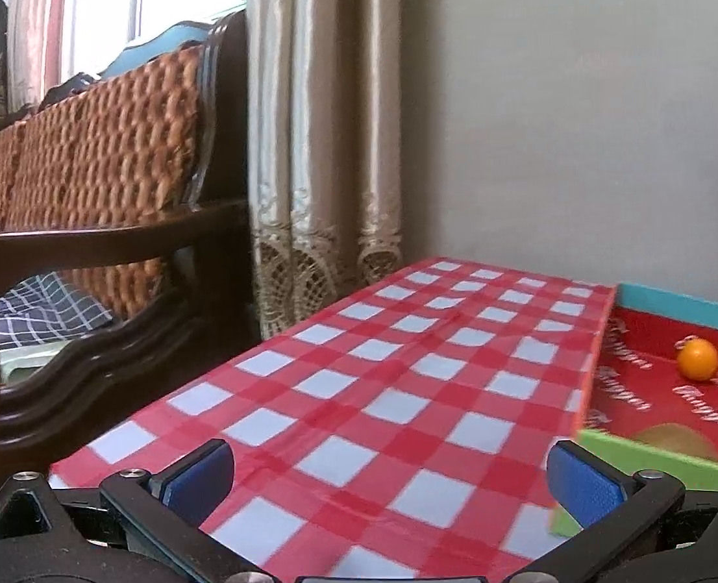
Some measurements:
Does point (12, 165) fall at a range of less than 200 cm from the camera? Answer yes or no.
yes
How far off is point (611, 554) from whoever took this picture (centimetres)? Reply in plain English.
Point (611, 554) appears at a camera distance of 6.1 cm.
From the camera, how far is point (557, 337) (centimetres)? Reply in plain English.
Along the camera's viewing axis, point (557, 337) is 39.3 cm out.
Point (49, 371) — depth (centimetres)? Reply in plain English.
The range from the camera to point (49, 371) is 54.7 cm.
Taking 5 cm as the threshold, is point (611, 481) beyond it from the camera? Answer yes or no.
yes
